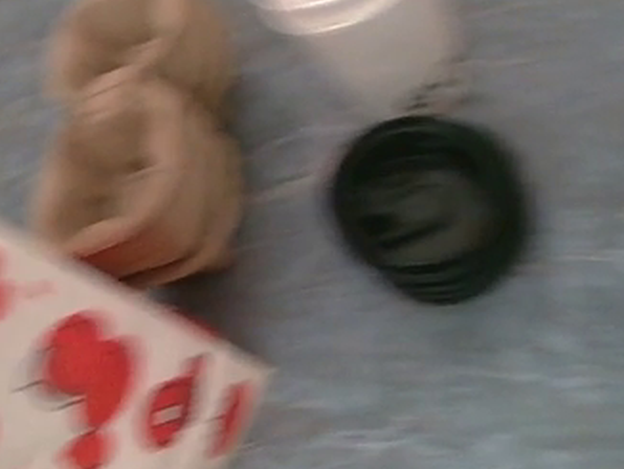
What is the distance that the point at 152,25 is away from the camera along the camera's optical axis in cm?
50.2

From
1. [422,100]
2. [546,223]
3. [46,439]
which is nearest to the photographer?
[46,439]

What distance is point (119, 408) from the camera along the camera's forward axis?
1.069ft

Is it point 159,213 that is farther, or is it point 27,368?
point 159,213

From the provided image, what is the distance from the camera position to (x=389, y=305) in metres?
0.409

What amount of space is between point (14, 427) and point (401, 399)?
19.1cm

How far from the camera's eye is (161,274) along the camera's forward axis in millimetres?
417

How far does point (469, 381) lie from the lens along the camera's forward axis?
37.4cm

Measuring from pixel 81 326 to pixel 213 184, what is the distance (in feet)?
0.453

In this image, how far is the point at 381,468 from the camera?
0.373m

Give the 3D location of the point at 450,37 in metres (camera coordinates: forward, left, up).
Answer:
(0.419, -0.076, 0.109)

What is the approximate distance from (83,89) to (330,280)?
20.5 cm

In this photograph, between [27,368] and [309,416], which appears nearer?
[27,368]

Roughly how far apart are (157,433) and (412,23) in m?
0.235

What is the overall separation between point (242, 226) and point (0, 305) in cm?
22.4

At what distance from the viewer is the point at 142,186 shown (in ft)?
1.465

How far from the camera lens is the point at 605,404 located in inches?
13.58

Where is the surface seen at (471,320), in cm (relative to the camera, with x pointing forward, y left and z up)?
(38.7, -8.0, -4.4)

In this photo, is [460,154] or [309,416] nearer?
[460,154]

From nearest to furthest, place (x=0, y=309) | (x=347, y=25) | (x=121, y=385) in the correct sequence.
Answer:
1. (x=0, y=309)
2. (x=121, y=385)
3. (x=347, y=25)

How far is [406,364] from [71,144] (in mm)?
235

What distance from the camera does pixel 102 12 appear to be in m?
0.499

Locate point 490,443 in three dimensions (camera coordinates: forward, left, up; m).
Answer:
(0.358, -0.083, -0.098)
